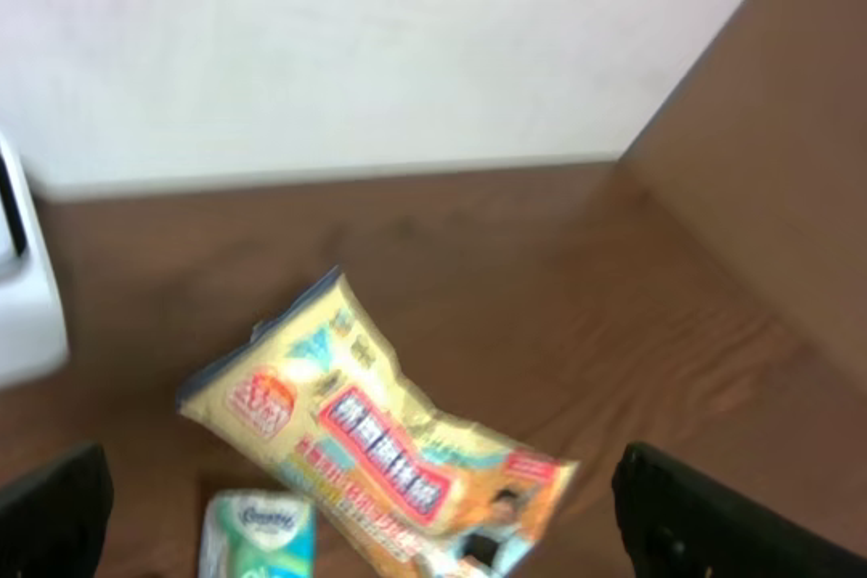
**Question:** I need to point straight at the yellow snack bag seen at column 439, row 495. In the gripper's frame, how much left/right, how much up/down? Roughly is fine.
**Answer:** Right by 5 centimetres, then down by 16 centimetres

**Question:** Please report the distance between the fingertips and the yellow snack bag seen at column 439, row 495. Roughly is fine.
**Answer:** Approximately 22 centimetres

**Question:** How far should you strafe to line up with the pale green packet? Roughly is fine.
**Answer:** Left by 5 centimetres

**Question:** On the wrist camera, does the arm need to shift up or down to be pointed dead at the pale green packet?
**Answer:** Down

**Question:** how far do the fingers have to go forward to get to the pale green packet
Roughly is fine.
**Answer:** Approximately 11 centimetres

